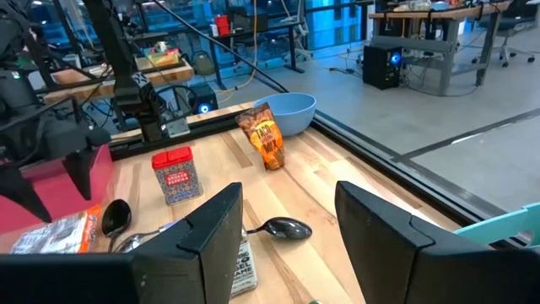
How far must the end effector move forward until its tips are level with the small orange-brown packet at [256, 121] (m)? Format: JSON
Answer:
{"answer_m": 0.400}
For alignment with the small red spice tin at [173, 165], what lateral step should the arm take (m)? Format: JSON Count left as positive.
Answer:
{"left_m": 0.165}
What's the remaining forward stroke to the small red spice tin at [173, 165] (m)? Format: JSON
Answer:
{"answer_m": 0.311}
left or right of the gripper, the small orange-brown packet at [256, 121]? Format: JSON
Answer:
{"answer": "left"}
